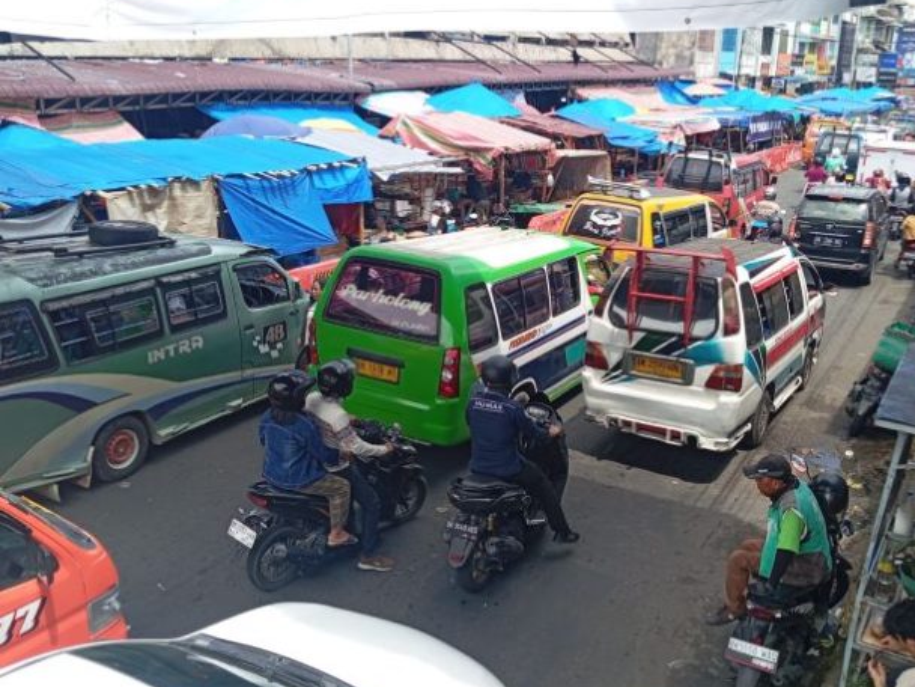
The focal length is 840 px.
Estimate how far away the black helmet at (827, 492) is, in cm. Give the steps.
Opposite edges: (832, 472), (832, 515)
Actual size ≈ 28.8 cm
Size in pixels = 515 − 472 = 43 px
Depth = focal length × actual size ÷ size in pixels = 840 × 28.8 ÷ 43 = 562.6 cm
